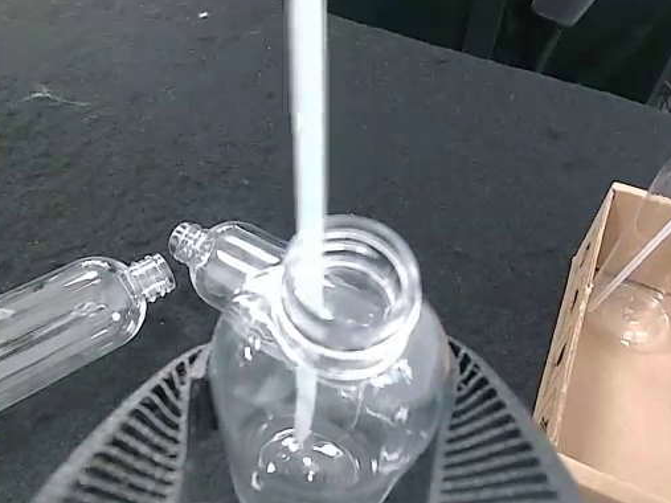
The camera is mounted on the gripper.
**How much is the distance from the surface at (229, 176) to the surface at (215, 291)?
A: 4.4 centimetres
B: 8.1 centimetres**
B

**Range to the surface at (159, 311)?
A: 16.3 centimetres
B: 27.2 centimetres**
B

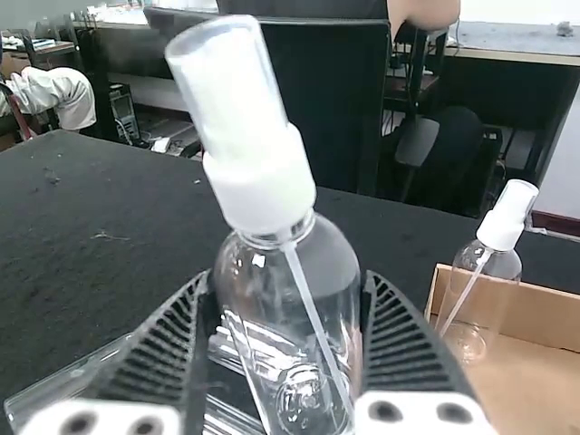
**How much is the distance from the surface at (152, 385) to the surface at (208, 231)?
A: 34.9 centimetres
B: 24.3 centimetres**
A

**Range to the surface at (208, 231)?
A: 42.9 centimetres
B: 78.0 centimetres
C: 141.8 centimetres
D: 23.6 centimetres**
A

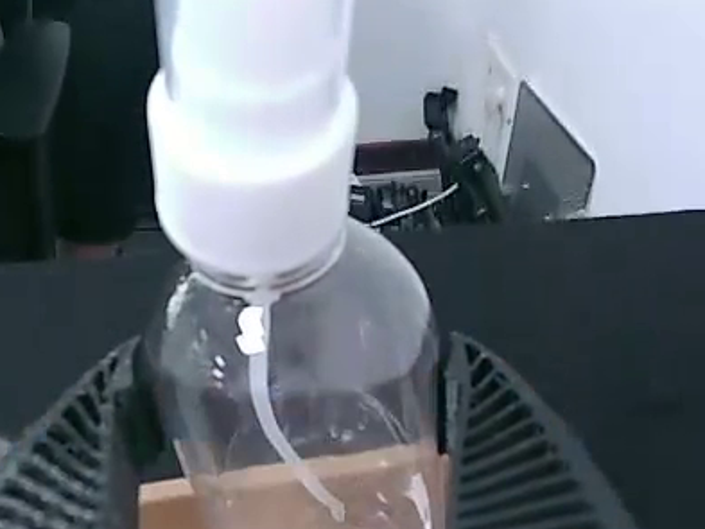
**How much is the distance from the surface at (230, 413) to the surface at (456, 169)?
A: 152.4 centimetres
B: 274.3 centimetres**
A

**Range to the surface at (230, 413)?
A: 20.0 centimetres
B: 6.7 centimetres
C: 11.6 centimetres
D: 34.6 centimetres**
C

